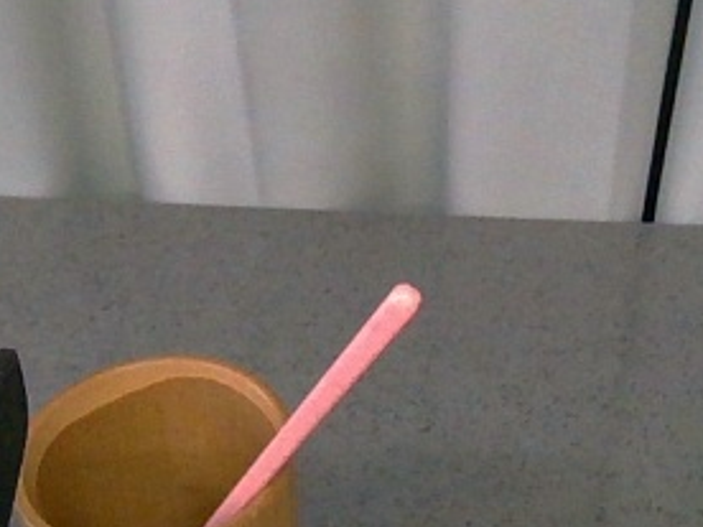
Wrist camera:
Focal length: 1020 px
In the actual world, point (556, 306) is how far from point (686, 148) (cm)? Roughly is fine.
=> 14 cm
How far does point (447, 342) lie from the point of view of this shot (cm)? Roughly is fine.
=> 54 cm
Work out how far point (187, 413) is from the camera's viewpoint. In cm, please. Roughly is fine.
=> 34 cm
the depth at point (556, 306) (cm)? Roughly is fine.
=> 56 cm
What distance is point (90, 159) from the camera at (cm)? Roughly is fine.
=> 68 cm
